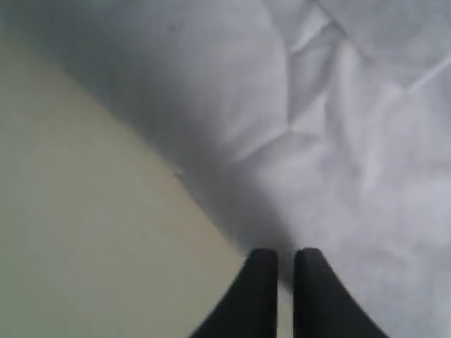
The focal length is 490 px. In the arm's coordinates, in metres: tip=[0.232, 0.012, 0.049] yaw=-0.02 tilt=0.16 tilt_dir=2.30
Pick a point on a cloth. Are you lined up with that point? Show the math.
Cloth: pixel (367, 94)
Going straight down, the gripper lands at: (292, 227)
Offset right in the image ≈ 0.021 m
Offset up in the image ≈ 0.039 m
Image right, in the arm's axes = (cos(yaw), sin(yaw)) = (cos(-0.02), sin(-0.02)) = (1.000, -0.020)
Image up, in the arm's axes = (-sin(yaw), cos(yaw)) = (0.020, 1.000)
Move = offset right * image right + offset up * image up = 0.021 * (1.000, -0.020) + 0.039 * (0.020, 1.000) = (0.022, 0.039) m
Goal = tip + move = (0.232, 0.012) + (0.022, 0.039) = (0.254, 0.051) m
Distance to move = sqrt(0.022^2 + 0.039^2) = 0.045 m
Lined up (within 0.02 m)? 0.045 >= 0.02, so no
